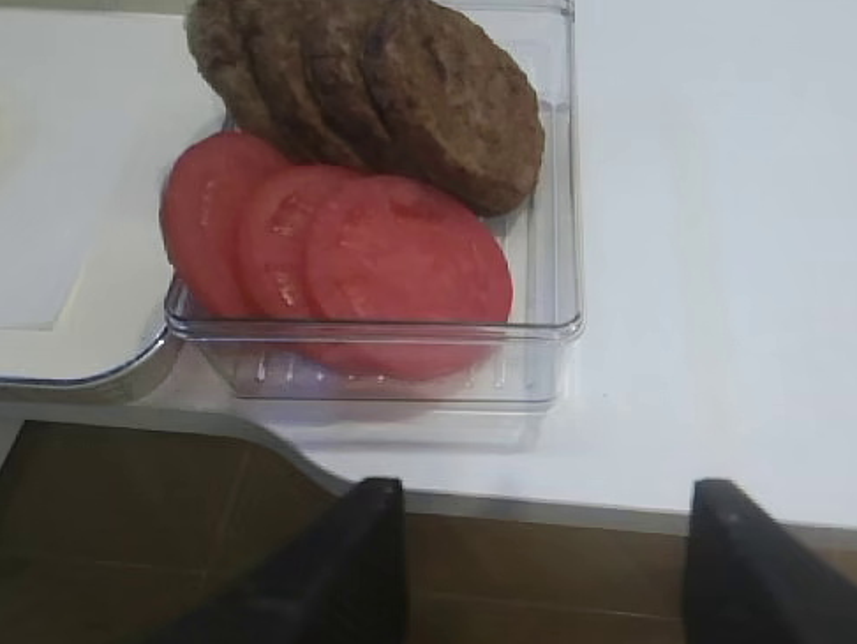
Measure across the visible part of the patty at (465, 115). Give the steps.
Real size ≈ 8.6 cm
Opposite edges: (375, 25), (534, 184)
Size in the image = √((534 − 375)² + (184 − 25)²) = 225 px
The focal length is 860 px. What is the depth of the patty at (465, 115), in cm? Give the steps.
Depth = focal length × real size / size in the image = 860 × 8.6 / 225 = 32.9 cm
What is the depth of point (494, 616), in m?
1.09
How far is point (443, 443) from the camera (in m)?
0.30
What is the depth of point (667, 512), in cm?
29.3
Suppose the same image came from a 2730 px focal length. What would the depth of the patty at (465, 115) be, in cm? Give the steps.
Depth = focal length × real size / size in the image = 2730 × 8.6 / 225 = 104.3 cm
